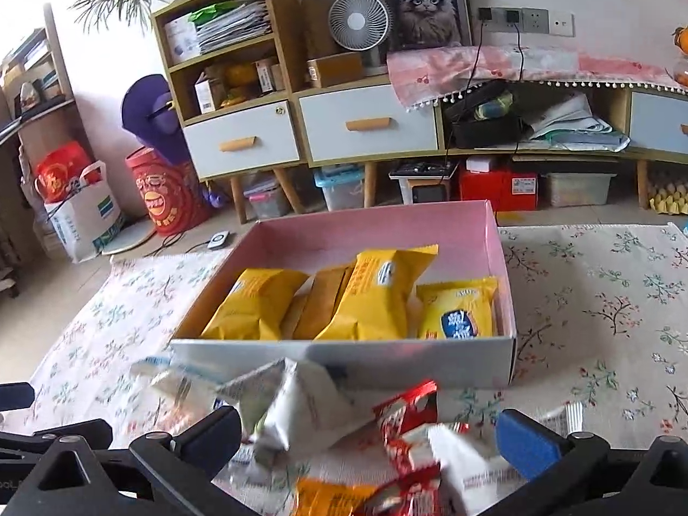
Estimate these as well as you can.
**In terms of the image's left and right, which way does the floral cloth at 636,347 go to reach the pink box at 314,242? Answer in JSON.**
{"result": "left"}

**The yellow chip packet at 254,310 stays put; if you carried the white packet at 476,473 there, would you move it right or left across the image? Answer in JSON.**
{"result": "left"}

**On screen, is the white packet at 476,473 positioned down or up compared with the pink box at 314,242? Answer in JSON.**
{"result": "down"}

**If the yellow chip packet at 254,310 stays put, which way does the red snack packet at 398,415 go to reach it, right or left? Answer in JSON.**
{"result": "left"}

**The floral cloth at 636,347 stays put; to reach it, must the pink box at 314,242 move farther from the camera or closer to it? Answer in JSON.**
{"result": "closer"}

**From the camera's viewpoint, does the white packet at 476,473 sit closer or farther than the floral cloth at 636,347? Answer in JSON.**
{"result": "closer"}

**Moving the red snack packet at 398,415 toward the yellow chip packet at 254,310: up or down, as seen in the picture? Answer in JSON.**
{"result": "up"}

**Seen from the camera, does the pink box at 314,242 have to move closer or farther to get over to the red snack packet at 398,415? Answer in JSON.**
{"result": "closer"}

